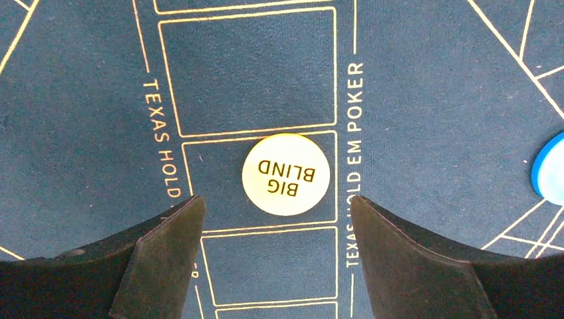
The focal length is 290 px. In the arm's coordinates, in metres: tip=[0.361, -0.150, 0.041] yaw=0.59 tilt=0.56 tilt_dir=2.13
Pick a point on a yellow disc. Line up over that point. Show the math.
Yellow disc: at (286, 171)
Going straight down, the gripper lands at: (279, 185)
Error right in the image ≈ 0.005 m
Error up in the image ≈ 0.009 m
Image right, in the arm's axes = (cos(yaw), sin(yaw)) = (cos(0.59), sin(0.59)) = (0.831, 0.556)
Image up, in the arm's axes = (-sin(yaw), cos(yaw)) = (-0.556, 0.831)
Move = error right × image right + error up × image up = 0.005 × (0.831, 0.556) + 0.009 × (-0.556, 0.831) = (-0.001, 0.010) m
New position = tip + move = (0.361, -0.150) + (-0.001, 0.010) = (0.360, -0.140) m
Distance to move = √((-0.001)² + 0.010²) = 0.010 m
Lined up before moving (within 0.02 m)? 0.010 < 0.02, so yes
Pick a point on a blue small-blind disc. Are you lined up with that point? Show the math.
Blue small-blind disc: at (547, 174)
Going straight down, the gripper lands at: (279, 185)
Error right in the image ≈ 0.159 m
Error up in the image ≈ 0.006 m
Image right, in the arm's axes = (cos(yaw), sin(yaw)) = (cos(0.59), sin(0.59)) = (0.831, 0.556)
Image up, in the arm's axes = (-sin(yaw), cos(yaw)) = (-0.556, 0.831)
Move = error right × image right + error up × image up = 0.159 × (0.831, 0.556) + 0.006 × (-0.556, 0.831) = (0.129, 0.093) m
New position = tip + move = (0.361, -0.150) + (0.129, 0.093) = (0.490, -0.057) m
Distance to move = √(0.129² + 0.093²) = 0.159 m
Lined up (within 0.02 m)? 0.159 ≥ 0.02, so no
